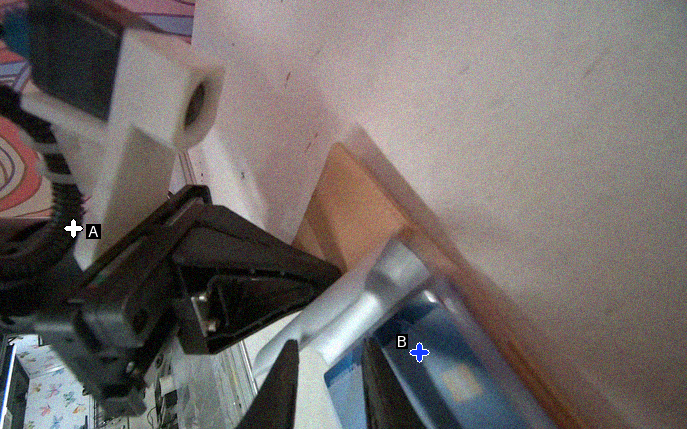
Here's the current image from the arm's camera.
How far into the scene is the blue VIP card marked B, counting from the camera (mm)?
91

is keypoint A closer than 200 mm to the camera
yes

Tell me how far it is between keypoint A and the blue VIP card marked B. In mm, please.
152

